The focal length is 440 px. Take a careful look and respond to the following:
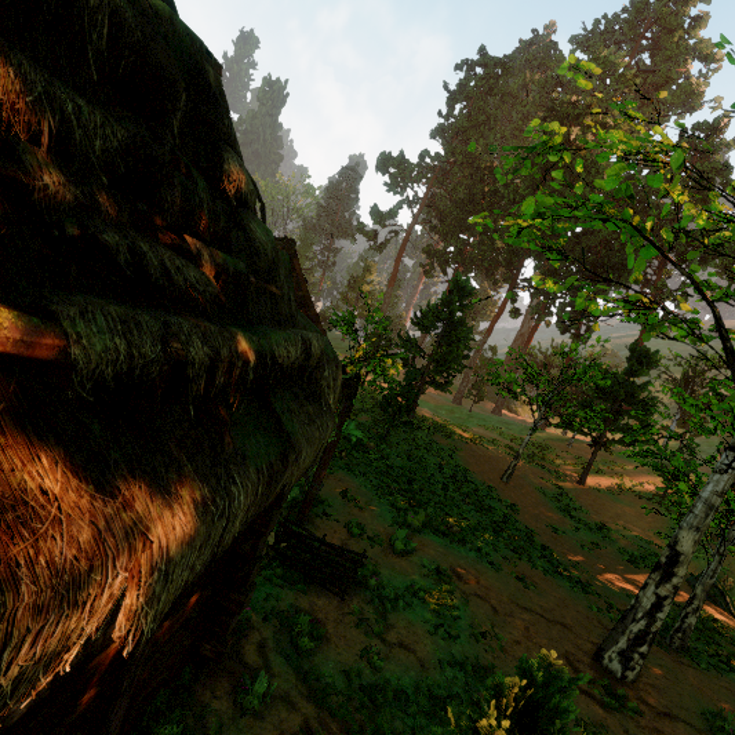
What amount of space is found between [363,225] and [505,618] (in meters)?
49.4

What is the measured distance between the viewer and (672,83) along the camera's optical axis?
55.2 meters

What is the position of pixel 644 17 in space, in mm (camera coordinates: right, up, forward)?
(35148, 44478, 61217)

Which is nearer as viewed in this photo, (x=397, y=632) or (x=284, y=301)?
(x=284, y=301)

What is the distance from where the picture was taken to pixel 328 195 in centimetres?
6790

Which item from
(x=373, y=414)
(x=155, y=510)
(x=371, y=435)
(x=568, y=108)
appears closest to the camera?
(x=155, y=510)

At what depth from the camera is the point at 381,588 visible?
9.24 m

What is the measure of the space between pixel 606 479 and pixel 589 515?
28.9 ft

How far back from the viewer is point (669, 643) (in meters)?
11.8

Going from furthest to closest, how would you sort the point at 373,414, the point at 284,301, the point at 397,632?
the point at 373,414 → the point at 397,632 → the point at 284,301

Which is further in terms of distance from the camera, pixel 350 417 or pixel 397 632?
pixel 350 417

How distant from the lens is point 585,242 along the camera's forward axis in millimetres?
40742

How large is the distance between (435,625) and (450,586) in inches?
61.7

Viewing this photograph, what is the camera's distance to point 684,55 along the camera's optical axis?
54.3 meters

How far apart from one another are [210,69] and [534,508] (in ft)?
68.5

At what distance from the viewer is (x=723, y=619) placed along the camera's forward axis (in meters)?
15.5

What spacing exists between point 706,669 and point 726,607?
7.16 metres

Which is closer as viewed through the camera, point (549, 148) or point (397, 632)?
point (397, 632)

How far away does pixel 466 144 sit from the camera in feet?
172

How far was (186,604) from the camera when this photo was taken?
443 centimetres

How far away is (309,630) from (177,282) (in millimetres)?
7086

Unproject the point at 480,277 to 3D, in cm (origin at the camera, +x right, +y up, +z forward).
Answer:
(1767, 1395, 7185)

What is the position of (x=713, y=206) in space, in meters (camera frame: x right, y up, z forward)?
(7.30, 3.38, 10.01)
